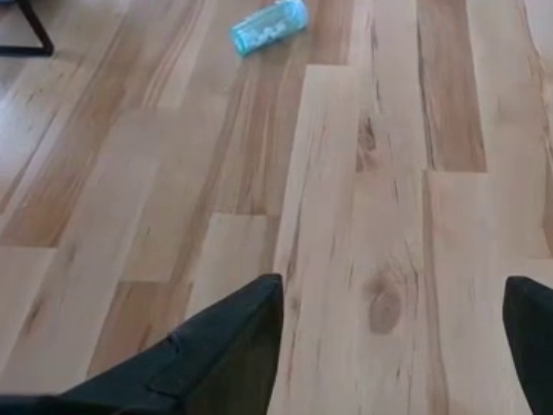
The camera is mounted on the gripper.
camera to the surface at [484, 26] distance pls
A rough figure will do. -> 40 cm
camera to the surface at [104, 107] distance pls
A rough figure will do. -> 39 cm
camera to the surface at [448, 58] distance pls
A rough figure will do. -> 38 cm
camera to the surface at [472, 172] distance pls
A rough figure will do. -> 32 cm
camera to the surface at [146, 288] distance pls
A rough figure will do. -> 30 cm
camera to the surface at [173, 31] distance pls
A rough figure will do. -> 44 cm
